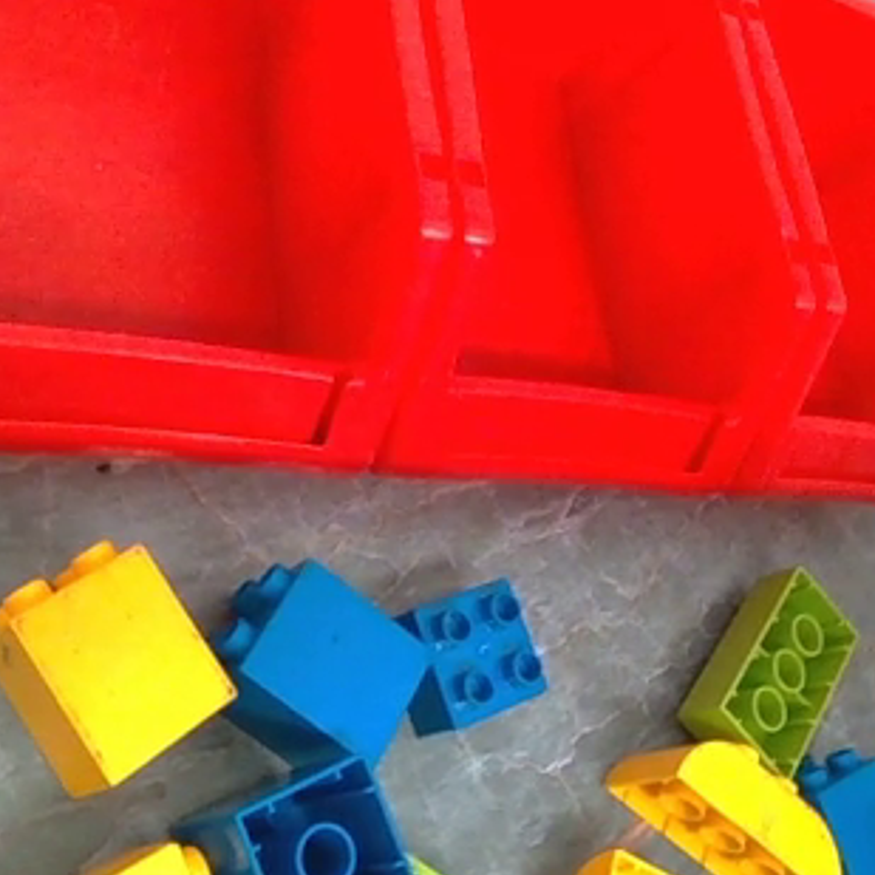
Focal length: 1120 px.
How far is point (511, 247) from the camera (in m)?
0.370
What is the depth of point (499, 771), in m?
0.298
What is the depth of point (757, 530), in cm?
38.6
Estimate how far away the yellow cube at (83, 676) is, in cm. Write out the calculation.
Physical size ≈ 4.1 cm
Endpoints: (21, 716), (186, 611)
Size in the image = √((186 - 21)² + (716 - 611)²) = 196 px
Depth = focal length × physical size / size in the image = 1120 × 4.1 / 196 = 23.4 cm
